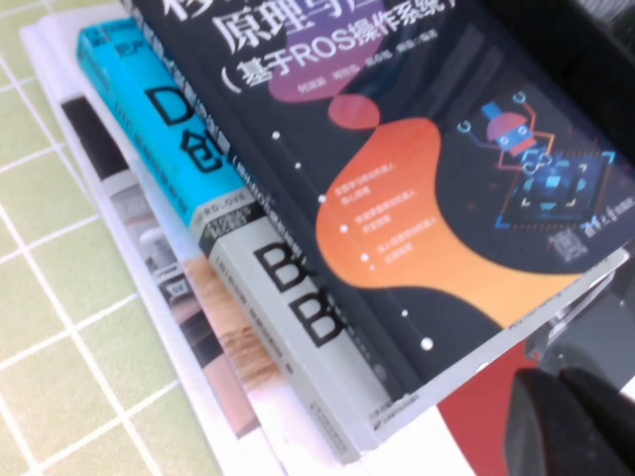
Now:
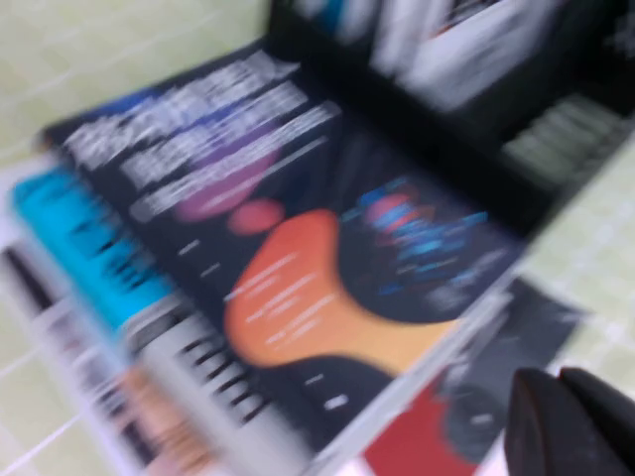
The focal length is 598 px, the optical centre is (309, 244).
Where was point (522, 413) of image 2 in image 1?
on the gripper
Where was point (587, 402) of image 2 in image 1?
on the gripper
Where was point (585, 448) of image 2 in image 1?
on the gripper
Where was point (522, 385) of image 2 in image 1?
on the gripper
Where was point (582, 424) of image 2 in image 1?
on the gripper
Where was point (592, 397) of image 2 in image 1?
on the gripper
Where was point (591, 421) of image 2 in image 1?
on the gripper
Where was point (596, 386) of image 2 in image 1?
on the gripper
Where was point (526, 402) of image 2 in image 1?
on the gripper
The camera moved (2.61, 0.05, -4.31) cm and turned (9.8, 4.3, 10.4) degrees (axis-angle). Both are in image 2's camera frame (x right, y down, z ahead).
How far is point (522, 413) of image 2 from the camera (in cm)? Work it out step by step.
Same point in image 1: it moves with the camera, so can't triangulate
Depth by eye ~ 10.6 cm
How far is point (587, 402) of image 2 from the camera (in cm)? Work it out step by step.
Same point in image 1: it moves with the camera, so can't triangulate
Depth by eye ~ 9.7 cm
